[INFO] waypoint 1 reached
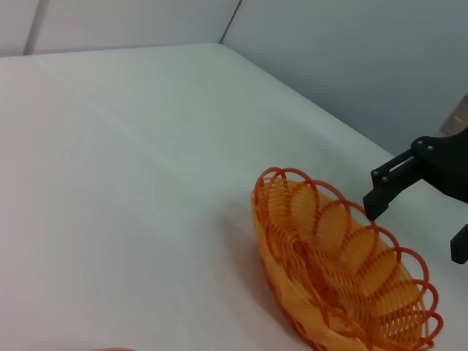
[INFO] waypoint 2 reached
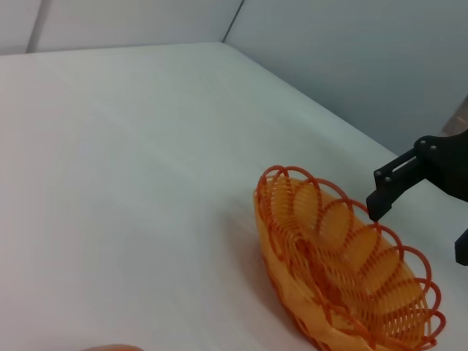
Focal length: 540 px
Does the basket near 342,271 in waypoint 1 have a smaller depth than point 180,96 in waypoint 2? yes
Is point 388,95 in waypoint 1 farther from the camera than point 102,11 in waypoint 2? yes
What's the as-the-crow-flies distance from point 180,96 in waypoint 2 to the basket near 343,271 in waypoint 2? 272 millimeters
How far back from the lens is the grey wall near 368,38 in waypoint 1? 749 millimeters
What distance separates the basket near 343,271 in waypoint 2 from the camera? 411 millimeters
